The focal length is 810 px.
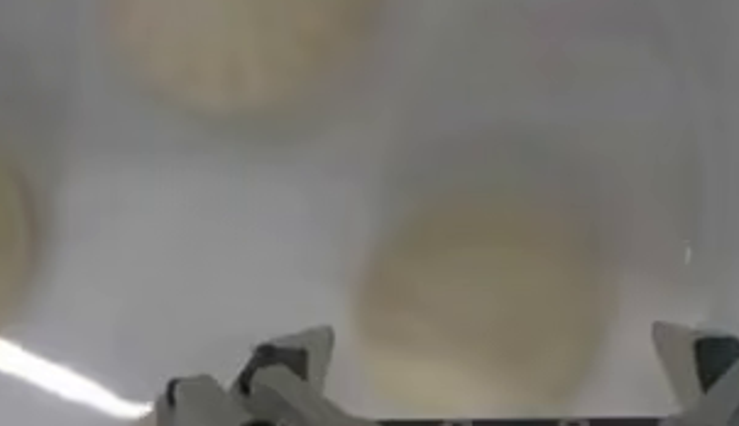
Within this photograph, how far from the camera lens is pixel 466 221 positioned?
257 mm

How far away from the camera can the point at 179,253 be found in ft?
0.850

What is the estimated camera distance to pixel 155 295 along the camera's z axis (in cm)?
26.0

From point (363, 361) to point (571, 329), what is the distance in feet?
0.218

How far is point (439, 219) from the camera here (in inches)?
10.13

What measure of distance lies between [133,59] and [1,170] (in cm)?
5.0

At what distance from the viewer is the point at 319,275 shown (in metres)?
0.260

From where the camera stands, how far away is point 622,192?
0.827 ft

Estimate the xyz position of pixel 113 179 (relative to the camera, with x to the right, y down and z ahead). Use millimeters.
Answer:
(-76, -10, 256)

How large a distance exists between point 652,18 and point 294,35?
114 millimetres

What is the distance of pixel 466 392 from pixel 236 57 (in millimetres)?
126

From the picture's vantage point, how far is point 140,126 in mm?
254

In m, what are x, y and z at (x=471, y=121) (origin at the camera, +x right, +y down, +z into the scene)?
(0.032, -0.029, 0.254)

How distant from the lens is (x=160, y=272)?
260 millimetres

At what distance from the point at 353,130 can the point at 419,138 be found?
0.021 m

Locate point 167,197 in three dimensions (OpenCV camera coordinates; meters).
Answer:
(-0.061, -0.005, 0.257)

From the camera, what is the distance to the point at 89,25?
9.80 inches

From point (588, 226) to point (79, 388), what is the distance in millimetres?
165
